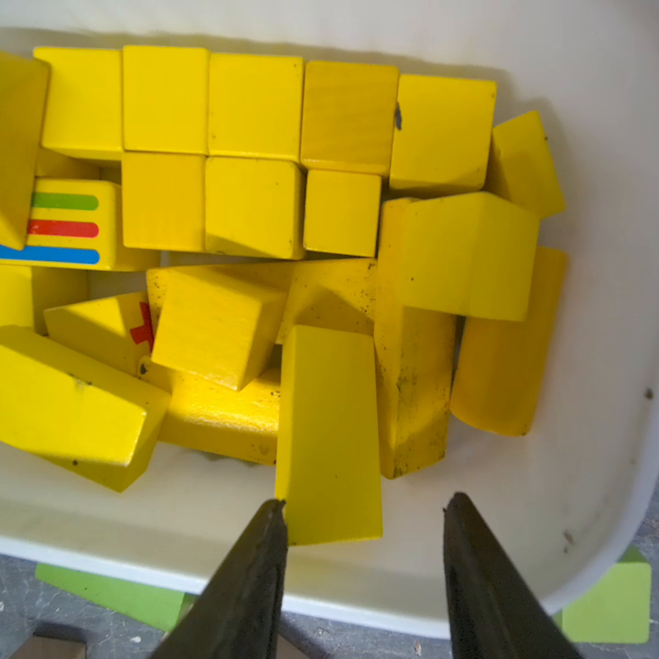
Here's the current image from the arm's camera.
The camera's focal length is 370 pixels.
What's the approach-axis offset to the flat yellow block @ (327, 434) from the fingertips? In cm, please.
2.0 centimetres
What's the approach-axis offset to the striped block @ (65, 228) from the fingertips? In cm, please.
6.4 centimetres
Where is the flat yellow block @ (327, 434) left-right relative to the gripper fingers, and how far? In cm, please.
left by 1.0 centimetres
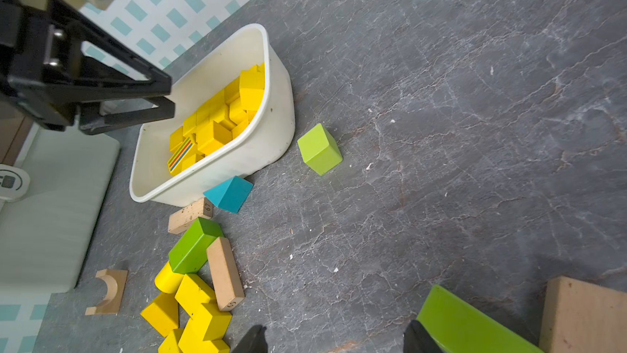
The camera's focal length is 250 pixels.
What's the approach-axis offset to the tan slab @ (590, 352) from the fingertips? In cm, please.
1.3 centimetres
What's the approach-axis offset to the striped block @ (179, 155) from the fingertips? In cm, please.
29.0 centimetres
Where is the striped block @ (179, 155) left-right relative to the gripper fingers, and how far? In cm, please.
left by 22.7 centimetres
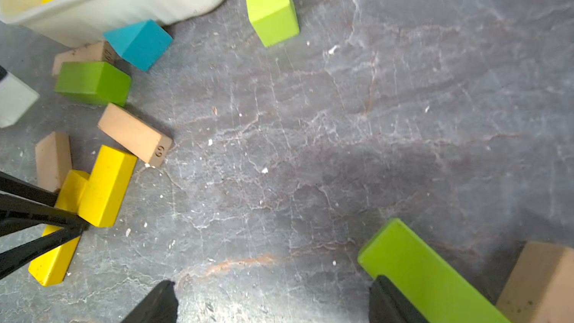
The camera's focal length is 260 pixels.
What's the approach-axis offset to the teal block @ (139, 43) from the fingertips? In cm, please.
17.8 centimetres
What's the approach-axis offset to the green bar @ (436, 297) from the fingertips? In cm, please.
1.3 centimetres
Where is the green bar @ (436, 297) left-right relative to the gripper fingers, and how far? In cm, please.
right by 7.4 centimetres
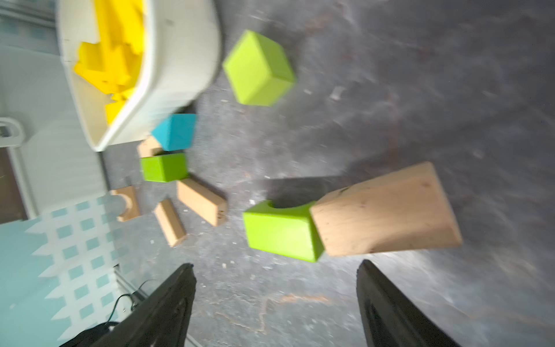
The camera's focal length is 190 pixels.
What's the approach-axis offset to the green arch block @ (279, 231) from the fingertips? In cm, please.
3.9 centimetres
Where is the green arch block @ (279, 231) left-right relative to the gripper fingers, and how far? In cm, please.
right by 0.4 centimetres
